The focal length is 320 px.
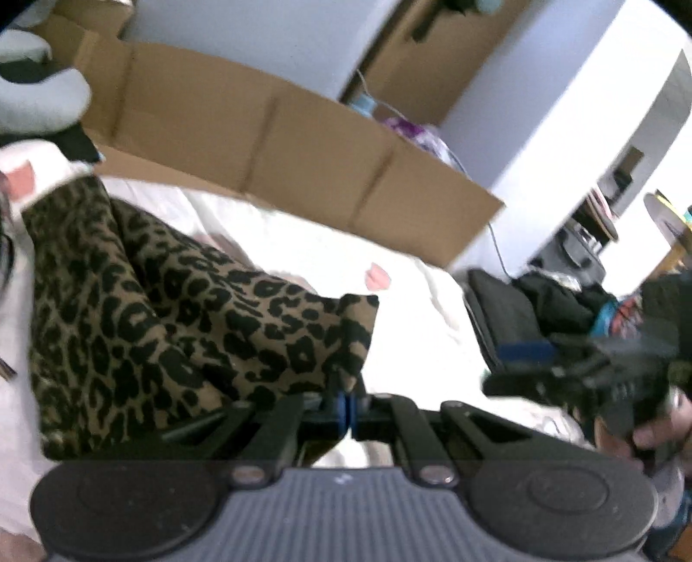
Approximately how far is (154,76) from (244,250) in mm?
326

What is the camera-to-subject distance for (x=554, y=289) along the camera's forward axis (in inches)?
26.07

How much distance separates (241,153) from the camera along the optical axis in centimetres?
45.8

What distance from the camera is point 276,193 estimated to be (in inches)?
20.41

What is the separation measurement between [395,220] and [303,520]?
53.4 cm

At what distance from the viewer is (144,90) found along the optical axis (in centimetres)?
34.6

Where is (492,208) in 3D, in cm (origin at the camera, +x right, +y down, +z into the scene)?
(24.3, -15.6, 48.4)

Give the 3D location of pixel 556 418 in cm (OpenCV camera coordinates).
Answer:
(36.7, 20.3, 45.0)

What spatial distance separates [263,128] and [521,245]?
54.5 cm

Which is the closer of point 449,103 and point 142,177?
point 142,177

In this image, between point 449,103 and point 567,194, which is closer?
point 567,194

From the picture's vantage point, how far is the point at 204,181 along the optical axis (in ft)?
1.515

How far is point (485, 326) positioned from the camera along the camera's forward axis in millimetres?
531

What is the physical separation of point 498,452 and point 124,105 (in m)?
0.598

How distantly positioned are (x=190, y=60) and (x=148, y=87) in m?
0.081

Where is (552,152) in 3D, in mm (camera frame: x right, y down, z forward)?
(369, -267, 446)

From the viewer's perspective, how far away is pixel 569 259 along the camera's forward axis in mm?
804

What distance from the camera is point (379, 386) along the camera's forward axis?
0.359 m

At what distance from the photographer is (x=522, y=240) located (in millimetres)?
598

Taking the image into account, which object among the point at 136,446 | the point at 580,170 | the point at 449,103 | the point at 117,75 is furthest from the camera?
the point at 449,103

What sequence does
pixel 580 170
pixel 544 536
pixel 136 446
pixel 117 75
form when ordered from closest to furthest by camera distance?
pixel 544 536, pixel 136 446, pixel 117 75, pixel 580 170

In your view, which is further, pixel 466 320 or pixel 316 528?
pixel 466 320

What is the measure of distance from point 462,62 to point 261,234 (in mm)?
637
